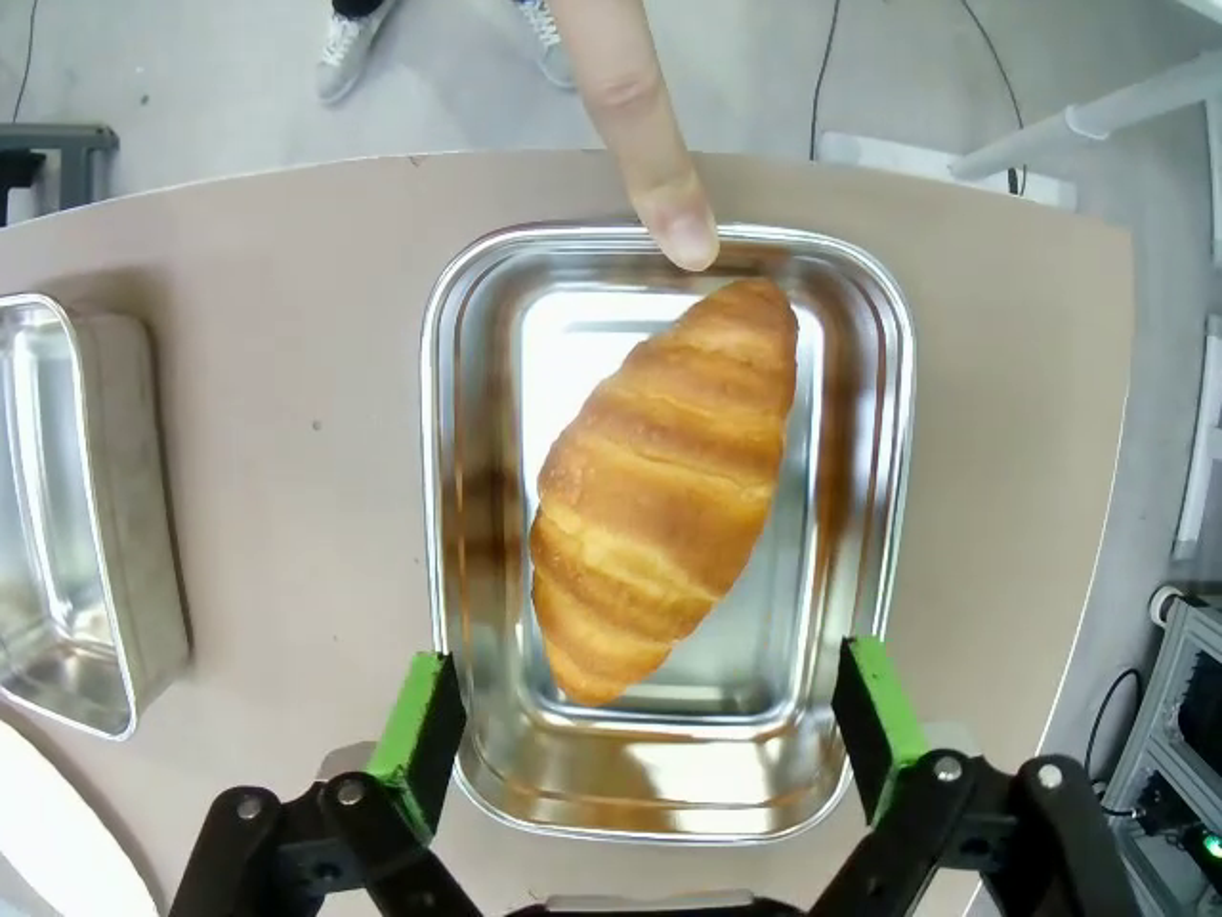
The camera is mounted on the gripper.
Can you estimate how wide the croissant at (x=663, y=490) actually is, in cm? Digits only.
6.3
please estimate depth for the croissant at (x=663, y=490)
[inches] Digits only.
7.2
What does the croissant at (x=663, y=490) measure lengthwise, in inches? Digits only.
4.9
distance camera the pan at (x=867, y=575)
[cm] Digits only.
18.5
